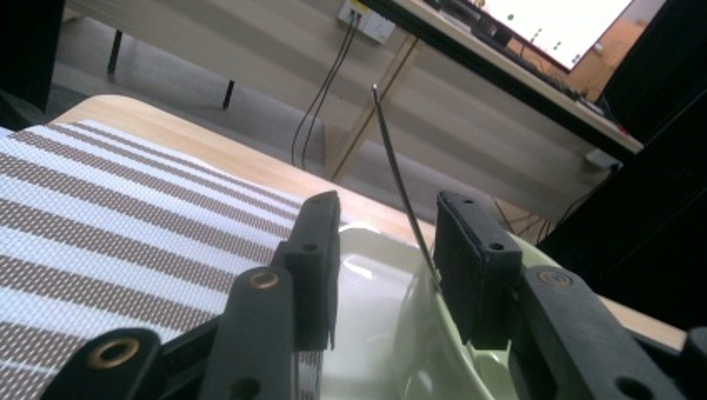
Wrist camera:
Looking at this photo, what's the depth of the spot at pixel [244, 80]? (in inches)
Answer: 47.3
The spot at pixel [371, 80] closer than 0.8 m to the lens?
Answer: No
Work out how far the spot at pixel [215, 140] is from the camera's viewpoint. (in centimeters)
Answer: 27.6
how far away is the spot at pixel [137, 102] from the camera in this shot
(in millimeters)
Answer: 265
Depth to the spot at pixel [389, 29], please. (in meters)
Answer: 1.122
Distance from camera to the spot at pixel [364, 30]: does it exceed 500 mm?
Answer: Yes
